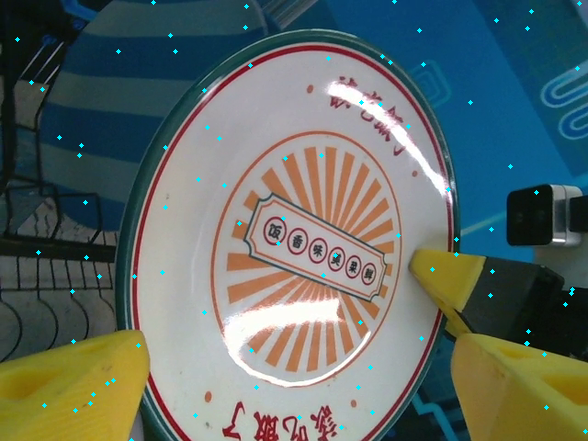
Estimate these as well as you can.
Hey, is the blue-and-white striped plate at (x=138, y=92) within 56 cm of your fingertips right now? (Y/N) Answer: Y
